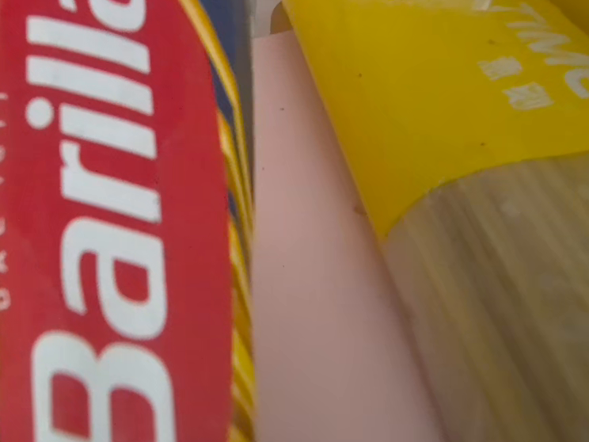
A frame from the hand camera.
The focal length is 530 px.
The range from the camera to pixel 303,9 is 0.212 metres.
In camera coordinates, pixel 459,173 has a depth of 0.145 metres.
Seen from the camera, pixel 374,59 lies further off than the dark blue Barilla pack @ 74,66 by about 0.120 metres.
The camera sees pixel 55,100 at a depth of 0.057 metres.
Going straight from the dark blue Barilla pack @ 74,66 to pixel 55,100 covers 0.005 metres.
